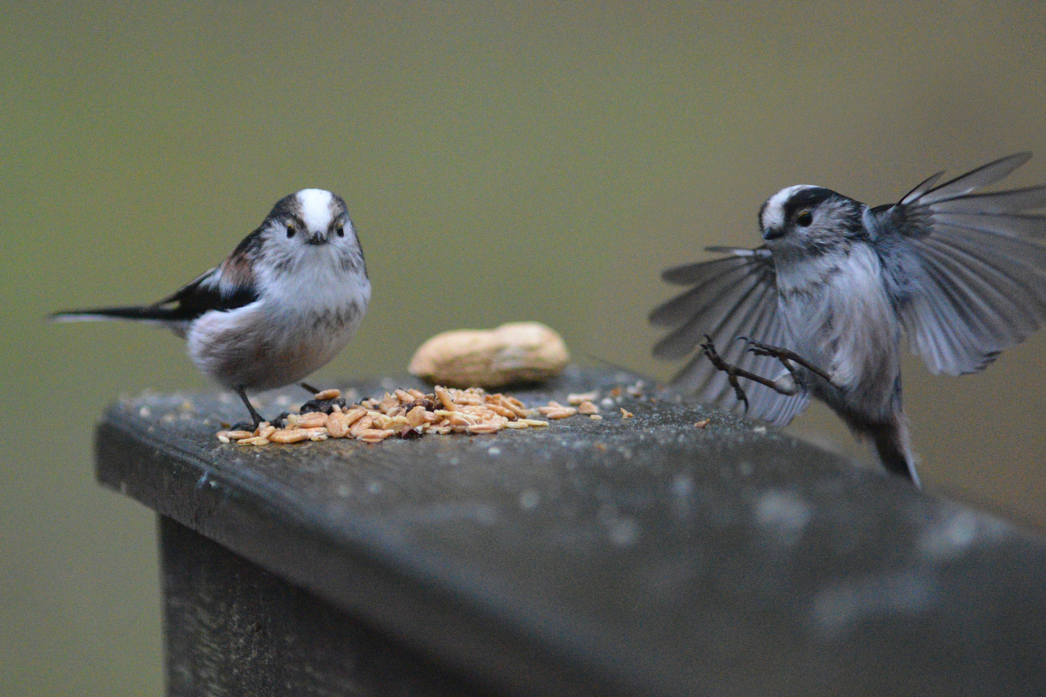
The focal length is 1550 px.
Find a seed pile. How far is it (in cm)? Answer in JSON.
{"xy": [408, 416], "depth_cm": 36.6}
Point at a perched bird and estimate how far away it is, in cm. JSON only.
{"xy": [268, 299], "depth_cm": 37.3}
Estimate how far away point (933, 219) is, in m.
0.312
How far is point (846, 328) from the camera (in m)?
0.313
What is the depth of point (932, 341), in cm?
31.4
